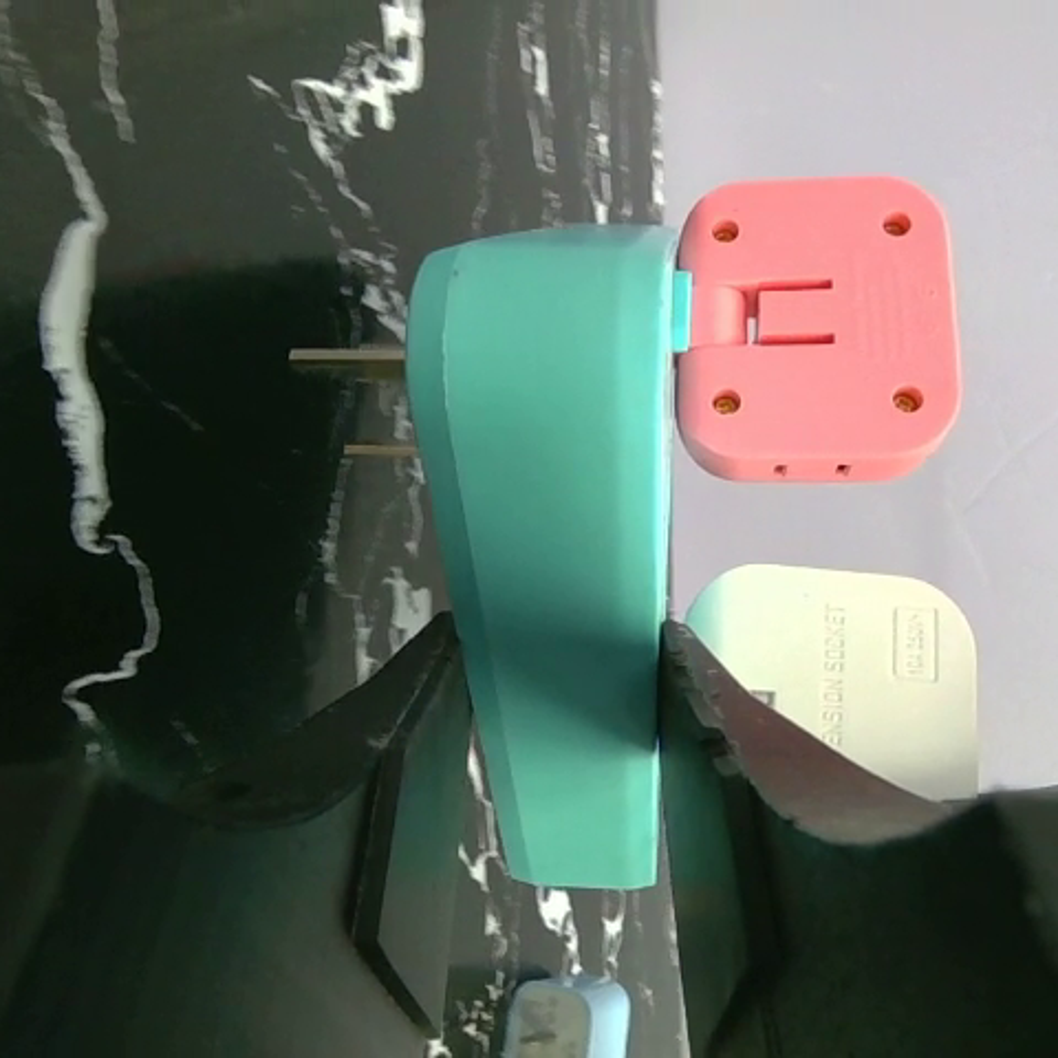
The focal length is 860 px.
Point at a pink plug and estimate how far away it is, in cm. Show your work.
Position in the image: (821, 364)
Endpoints: (818, 179), (818, 479)
Size in the image = 479 - 179 = 300 px
True size ≈ 6.3 cm
Depth = focal length × true size / size in the image = 860 × 6.3 / 300 = 18.1 cm
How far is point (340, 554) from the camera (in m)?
0.184
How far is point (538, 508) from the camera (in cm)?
11.0
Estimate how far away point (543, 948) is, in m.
0.295
